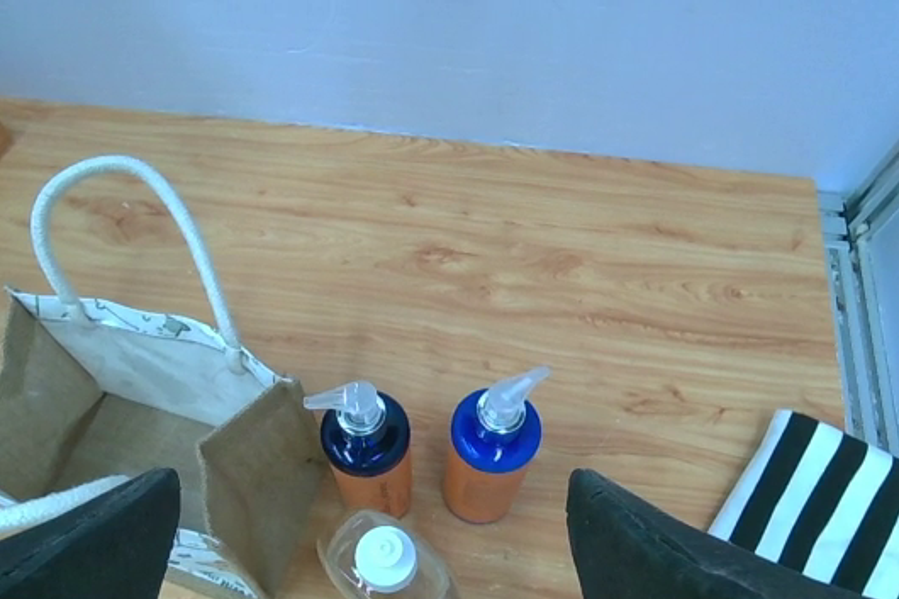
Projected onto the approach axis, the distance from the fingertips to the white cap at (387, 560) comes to 65 mm.
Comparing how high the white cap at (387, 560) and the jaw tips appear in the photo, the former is lower.
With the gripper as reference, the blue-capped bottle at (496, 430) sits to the right.
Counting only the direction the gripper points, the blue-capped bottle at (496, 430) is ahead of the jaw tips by 150 mm.
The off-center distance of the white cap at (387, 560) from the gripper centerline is 1 mm right.
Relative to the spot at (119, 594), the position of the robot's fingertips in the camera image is higher.
